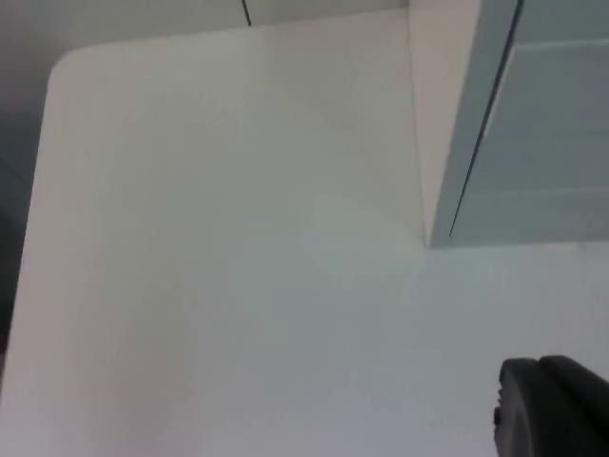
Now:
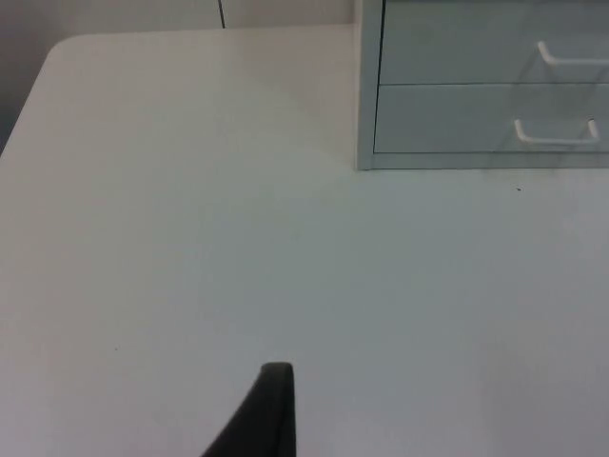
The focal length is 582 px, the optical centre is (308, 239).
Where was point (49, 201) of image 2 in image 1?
[92, 307]
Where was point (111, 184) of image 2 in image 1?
[154, 279]
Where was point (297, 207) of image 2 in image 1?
[364, 304]
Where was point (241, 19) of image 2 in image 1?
[269, 12]
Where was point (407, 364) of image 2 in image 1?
out of view
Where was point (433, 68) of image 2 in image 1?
[532, 175]
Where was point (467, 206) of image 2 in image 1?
[562, 296]
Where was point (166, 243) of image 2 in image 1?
[226, 362]
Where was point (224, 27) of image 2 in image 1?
[249, 24]
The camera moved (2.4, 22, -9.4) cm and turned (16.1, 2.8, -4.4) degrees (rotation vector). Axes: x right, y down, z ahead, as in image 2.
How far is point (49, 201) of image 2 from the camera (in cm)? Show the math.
In image 1: (92, 307)
Lens distortion: small
Without the rotation = (92, 307) rotated by (-16.1, -2.8, 4.4) degrees = (30, 466)
Disparity in y = 466 − 201 = 265 px
Pixels from centre = 466 − 239 = 227 px
Depth = (focal length × move down − pixels from centre × move ahead) ÷ disparity = (582 × 22 − 227 × (-9.4)) ÷ 265 = (12804 − (-2133.8)) ÷ 265 = 14937.8 ÷ 265 = 56.4 cm
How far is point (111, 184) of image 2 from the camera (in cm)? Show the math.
In image 1: (154, 279)
Lens distortion: small
Without the rotation = (154, 279) rotated by (-16.1, -2.8, 4.4) degrees = (103, 439)
Disparity in y = 439 − 184 = 255 px
Pixels from centre = 439 − 239 = 200 px
Depth = (focal length × move down − pixels from centre × move ahead) ÷ disparity = (582 × 22 − 200 × (-9.4)) ÷ 255 = (12804 − (-1880)) ÷ 255 = 14684 ÷ 255 = 57.6 cm
